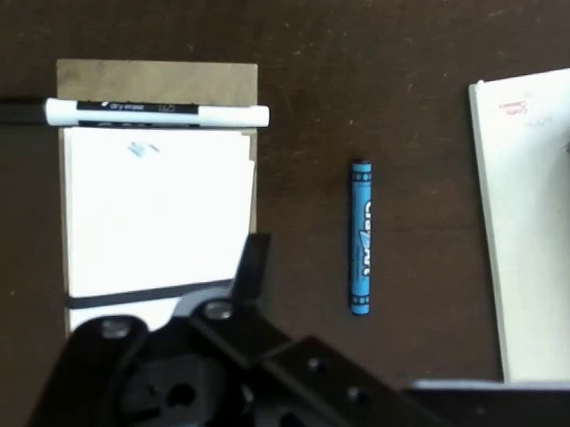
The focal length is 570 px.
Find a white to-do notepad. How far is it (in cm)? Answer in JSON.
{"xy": [157, 208], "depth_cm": 23.8}
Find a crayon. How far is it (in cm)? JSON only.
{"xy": [361, 240], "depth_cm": 27.1}
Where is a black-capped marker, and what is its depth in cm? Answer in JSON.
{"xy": [157, 115], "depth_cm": 23.6}
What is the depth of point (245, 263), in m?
0.136
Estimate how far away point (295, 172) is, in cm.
26.8
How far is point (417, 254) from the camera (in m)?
0.283
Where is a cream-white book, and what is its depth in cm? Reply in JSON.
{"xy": [516, 216], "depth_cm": 28.2}
